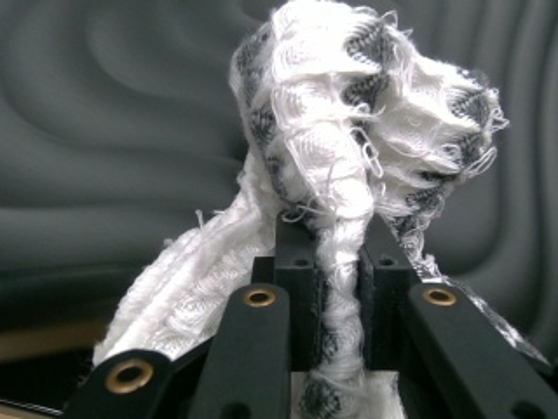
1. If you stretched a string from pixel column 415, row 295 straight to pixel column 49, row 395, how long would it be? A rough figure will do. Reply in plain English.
My estimate is 17 cm.
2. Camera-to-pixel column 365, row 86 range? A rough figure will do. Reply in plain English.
Pixel column 365, row 86 sits about 9 cm away.
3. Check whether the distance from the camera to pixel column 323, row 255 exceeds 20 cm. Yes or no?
No.
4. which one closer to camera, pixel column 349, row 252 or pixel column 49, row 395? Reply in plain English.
Pixel column 349, row 252 is closest.
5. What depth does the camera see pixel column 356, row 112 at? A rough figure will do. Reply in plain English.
Approximately 9 cm.
